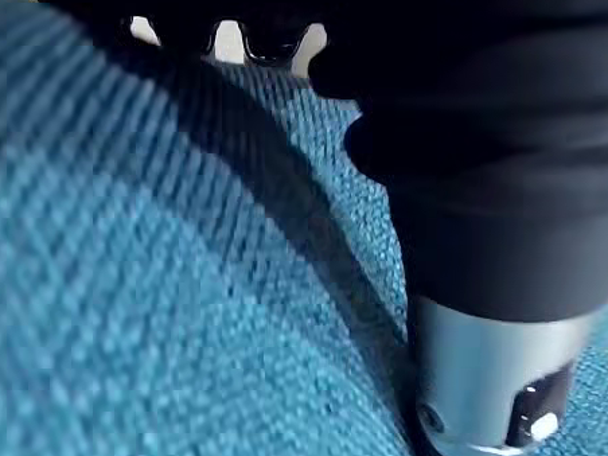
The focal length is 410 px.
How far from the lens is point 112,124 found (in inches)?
3.16

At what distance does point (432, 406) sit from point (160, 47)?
10.6cm

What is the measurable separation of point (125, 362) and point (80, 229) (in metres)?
0.03

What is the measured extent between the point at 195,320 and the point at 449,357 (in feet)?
0.17

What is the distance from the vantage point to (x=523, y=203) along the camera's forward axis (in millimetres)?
63

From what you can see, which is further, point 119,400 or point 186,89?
point 186,89

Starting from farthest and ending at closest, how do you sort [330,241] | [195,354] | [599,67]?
1. [330,241]
2. [195,354]
3. [599,67]

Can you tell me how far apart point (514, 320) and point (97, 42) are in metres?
0.10

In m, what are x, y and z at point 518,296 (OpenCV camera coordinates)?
(0.037, 0.012, 0.074)

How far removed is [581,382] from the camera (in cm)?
11.6

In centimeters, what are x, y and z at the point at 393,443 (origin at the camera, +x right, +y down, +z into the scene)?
(2.1, 5.0, 9.9)

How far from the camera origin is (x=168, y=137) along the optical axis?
0.09 meters

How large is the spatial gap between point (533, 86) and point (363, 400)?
7.5 centimetres

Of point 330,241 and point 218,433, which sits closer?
point 218,433

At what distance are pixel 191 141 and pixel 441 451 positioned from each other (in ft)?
0.30

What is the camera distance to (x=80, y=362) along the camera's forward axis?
61mm

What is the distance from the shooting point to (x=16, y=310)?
2.33 inches

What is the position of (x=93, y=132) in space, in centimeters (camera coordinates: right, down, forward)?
(-4.2, -1.9, 7.8)

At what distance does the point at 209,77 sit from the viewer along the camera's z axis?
0.10 meters

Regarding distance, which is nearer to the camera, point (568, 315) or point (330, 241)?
point (568, 315)

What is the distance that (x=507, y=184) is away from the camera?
0.202ft

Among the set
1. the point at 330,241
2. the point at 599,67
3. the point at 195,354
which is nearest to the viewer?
the point at 599,67

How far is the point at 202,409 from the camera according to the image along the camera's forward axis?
0.234ft
